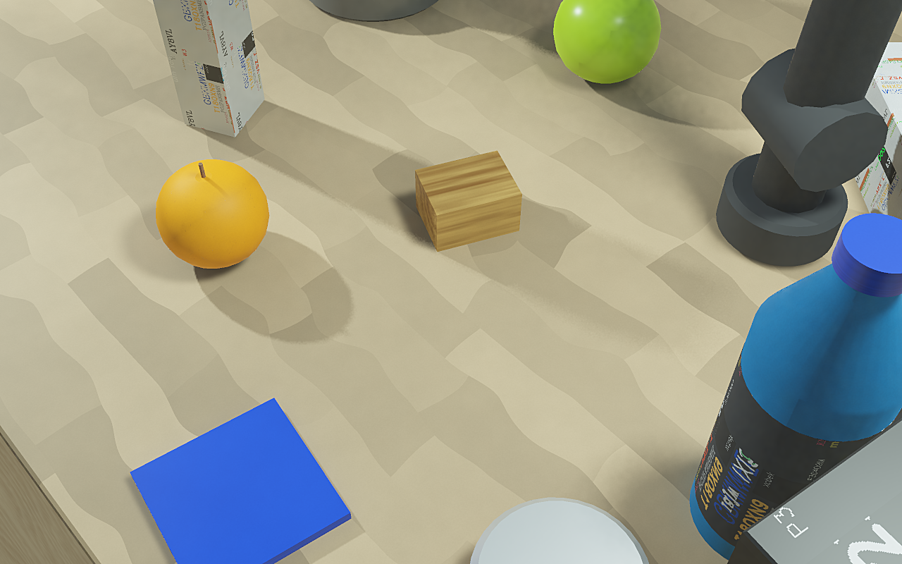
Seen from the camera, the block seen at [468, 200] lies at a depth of 62 centimeters.
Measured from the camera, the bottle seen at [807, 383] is 39 centimeters away.
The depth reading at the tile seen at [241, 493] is 51 centimeters.
